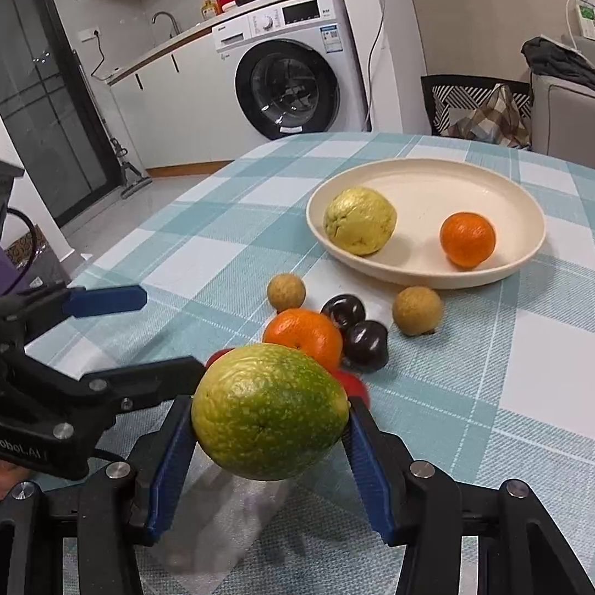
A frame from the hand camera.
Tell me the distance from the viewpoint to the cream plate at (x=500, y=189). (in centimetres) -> 23.5 cm
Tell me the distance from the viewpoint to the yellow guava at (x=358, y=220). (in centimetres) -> 20.7 cm
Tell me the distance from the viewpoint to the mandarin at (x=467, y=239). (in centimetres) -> 18.2 cm
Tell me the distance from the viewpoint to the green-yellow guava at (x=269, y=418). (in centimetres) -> 9.2 cm
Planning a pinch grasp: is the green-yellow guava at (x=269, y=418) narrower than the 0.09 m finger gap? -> Yes
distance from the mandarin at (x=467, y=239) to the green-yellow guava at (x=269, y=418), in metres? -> 0.173 m
